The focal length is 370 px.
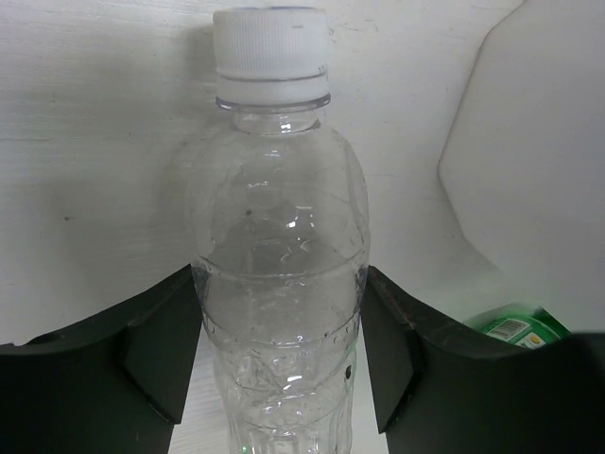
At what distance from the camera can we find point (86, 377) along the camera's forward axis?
2.56 inches

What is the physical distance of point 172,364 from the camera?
0.11m

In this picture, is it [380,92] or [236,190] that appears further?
[380,92]

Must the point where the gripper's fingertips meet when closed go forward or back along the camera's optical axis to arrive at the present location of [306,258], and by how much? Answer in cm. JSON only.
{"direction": "back", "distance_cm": 3.4}

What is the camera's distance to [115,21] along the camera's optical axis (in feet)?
0.36

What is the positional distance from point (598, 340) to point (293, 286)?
3.41 inches

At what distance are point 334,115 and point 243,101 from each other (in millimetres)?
57

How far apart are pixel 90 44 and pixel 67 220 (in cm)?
6.0

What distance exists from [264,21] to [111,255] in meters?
0.10

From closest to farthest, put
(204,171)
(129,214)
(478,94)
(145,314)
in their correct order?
(145,314) → (204,171) → (129,214) → (478,94)

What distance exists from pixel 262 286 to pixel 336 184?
1.55 inches

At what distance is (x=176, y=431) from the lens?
0.21 metres

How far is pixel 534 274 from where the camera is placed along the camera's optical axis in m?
0.15

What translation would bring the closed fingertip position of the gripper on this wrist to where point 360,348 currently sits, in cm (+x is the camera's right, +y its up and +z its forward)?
(4.8, -6.0, 9.1)

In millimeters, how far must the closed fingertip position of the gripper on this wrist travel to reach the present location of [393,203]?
73

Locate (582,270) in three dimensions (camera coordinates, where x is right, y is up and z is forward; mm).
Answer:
(100, -14, 127)

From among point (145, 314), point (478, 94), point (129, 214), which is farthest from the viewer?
point (478, 94)

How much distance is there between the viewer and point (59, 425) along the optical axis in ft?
0.20

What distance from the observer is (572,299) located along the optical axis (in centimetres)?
13.6

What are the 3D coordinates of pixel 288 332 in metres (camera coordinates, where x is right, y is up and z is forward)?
(-0.002, -0.034, 0.123)

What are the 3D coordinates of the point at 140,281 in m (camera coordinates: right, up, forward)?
(-0.065, -0.021, 0.155)

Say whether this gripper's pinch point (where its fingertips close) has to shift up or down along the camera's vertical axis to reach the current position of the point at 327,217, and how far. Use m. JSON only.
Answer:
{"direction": "up", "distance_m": 0.021}

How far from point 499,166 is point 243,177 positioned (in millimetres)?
110

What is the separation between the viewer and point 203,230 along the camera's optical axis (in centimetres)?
11.7

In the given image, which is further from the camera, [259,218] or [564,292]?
[564,292]

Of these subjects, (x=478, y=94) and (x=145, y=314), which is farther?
(x=478, y=94)

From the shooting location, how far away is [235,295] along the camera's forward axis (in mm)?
118
